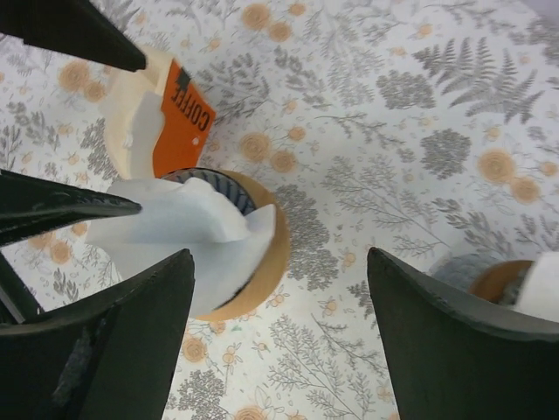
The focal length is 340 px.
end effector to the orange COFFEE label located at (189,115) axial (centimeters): 25.6
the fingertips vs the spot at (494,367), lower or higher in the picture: higher
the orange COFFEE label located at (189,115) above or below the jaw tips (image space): above
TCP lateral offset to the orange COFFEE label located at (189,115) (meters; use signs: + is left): 0.104
